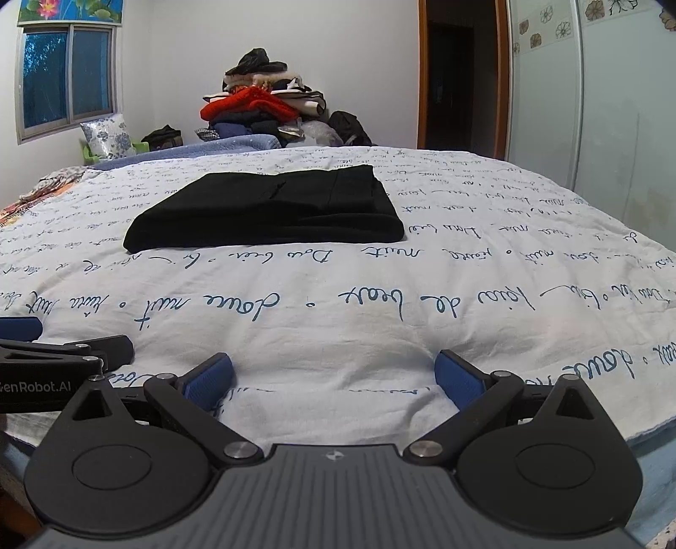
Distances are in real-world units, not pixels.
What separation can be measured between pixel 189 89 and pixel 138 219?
312.2 centimetres

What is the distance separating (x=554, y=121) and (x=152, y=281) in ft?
4.023

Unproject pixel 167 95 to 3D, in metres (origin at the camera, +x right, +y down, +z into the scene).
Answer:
(-1.744, -1.954, 2.448)

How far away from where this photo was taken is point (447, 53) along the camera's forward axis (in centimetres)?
251.1

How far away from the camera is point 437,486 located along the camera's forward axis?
47 millimetres

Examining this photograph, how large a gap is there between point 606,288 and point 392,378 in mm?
180

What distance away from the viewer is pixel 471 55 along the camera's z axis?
2628mm

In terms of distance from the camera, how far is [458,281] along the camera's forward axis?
18.5 centimetres

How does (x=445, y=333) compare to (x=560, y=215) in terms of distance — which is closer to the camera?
(x=445, y=333)

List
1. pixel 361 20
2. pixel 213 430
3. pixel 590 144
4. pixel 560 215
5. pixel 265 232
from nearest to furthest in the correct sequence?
1. pixel 213 430
2. pixel 265 232
3. pixel 560 215
4. pixel 590 144
5. pixel 361 20

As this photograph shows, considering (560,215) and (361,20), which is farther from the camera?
(361,20)

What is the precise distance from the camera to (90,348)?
123 millimetres

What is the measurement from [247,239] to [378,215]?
0.369 ft

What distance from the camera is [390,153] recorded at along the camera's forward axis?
0.712 meters

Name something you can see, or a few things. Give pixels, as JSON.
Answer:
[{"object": "window", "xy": [68, 85]}]

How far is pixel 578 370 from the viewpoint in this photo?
4.61 inches

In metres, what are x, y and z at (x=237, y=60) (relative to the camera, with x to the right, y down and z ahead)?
(-0.916, -2.060, 2.238)

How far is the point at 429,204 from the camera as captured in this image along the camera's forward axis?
34.3 cm
